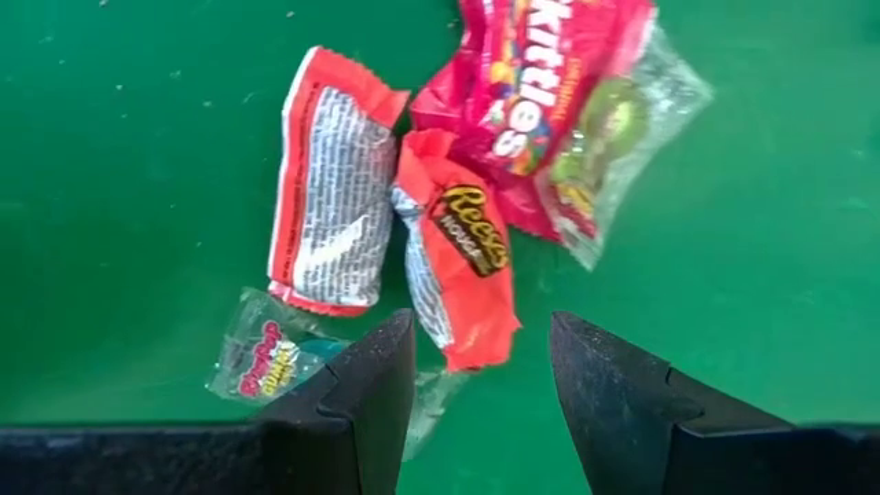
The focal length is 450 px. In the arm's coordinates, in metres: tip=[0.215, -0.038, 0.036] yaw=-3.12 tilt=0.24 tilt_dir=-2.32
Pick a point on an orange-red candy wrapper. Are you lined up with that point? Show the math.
Orange-red candy wrapper: pixel (459, 275)
Going straight down, the gripper lands at: (463, 301)
Gap right in the picture ~ -0.002 m
Gap up in the picture ~ 0.008 m
Picture right, in the arm's axes = (cos(yaw), sin(yaw)) = (cos(-3.12), sin(-3.12)) = (-1.000, -0.022)
Picture up, in the arm's axes = (-sin(yaw), cos(yaw)) = (0.022, -1.000)
Move = gap right * picture right + gap up * picture up = -0.002 * (-1.000, -0.022) + 0.008 * (0.022, -1.000) = (0.002, -0.008) m
Target = tip + move = (0.215, -0.038) + (0.002, -0.008) = (0.217, -0.046) m
Length of the move = sqrt(0.002**2 + (-0.008)**2) = 0.008 m
Lined up (within 0.02 m)? 0.008 < 0.02, so yes
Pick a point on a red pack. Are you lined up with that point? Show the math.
Red pack: pixel (542, 46)
Going straight down, the gripper lands at: (463, 301)
Gap right in the picture ~ 0.025 m
Gap up in the picture ~ 0.075 m
Picture right, in the arm's axes = (cos(yaw), sin(yaw)) = (cos(-3.12), sin(-3.12)) = (-1.000, -0.022)
Picture up, in the arm's axes = (-sin(yaw), cos(yaw)) = (0.022, -1.000)
Move = gap right * picture right + gap up * picture up = 0.025 * (-1.000, -0.022) + 0.075 * (0.022, -1.000) = (-0.023, -0.076) m
Target = tip + move = (0.215, -0.038) + (-0.023, -0.076) = (0.192, -0.114) m
Length of the move = sqrt((-0.023)**2 + (-0.076)**2) = 0.079 m
Lined up (within 0.02 m)? 0.079 >= 0.02, so no
